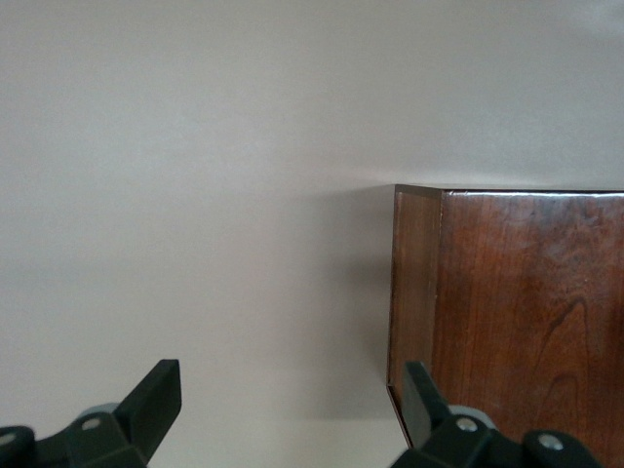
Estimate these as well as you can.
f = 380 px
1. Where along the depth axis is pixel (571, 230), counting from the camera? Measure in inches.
15
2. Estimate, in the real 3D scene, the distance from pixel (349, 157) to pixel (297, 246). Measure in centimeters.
16
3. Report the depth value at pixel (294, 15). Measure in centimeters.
55
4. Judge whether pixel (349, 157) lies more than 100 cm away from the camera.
No
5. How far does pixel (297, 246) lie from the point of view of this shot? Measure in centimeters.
61
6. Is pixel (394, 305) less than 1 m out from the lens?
Yes
